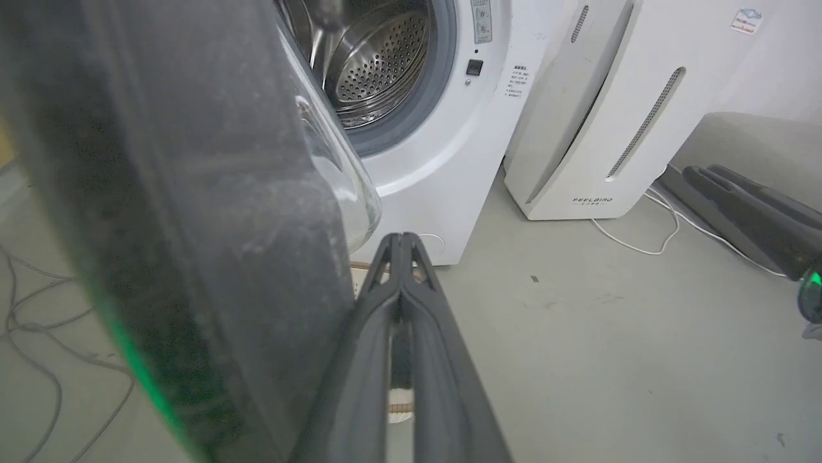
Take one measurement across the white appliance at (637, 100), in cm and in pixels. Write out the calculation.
True size ~ 41.0 cm
Edges: (559, 51), (689, 133)
Apparent size = sqrt((689 - 559)**2 + (133 - 51)**2) = 154 px
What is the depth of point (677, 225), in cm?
108.2
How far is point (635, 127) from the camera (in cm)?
76.4
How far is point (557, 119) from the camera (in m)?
0.84
